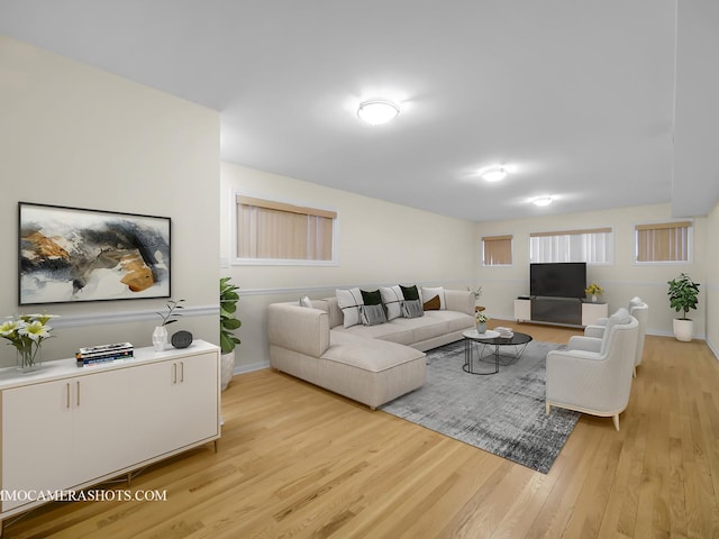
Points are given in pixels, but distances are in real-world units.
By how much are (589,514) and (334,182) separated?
4302 millimetres

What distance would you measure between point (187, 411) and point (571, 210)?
7575 millimetres

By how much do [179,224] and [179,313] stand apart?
0.70 metres

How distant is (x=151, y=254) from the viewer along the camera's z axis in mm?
2432

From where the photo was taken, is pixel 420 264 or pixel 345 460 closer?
pixel 345 460

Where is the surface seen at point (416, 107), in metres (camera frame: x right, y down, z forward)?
(0.45, -1.29, 2.63)

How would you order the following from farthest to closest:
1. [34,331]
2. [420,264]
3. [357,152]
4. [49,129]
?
1. [420,264]
2. [357,152]
3. [49,129]
4. [34,331]

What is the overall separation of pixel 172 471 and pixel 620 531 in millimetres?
2475

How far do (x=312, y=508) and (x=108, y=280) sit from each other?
194cm

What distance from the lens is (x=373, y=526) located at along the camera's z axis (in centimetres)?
164

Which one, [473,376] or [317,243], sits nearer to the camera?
[473,376]

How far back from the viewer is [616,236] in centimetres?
669

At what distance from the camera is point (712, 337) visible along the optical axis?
5.05 metres

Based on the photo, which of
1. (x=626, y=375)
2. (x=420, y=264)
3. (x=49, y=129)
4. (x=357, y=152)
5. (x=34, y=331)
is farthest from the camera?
(x=420, y=264)

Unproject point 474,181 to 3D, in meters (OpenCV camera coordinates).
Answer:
(1.66, -1.27, 4.79)

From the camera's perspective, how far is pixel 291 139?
130 inches

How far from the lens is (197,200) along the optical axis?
2.68 metres

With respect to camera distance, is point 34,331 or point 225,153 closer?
point 34,331

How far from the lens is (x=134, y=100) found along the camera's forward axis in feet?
7.77

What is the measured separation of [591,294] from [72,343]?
8.20m

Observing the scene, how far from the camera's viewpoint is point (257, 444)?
7.88ft

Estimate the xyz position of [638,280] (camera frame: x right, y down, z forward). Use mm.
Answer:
(5448, 208, 6488)

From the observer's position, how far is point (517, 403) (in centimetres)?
310
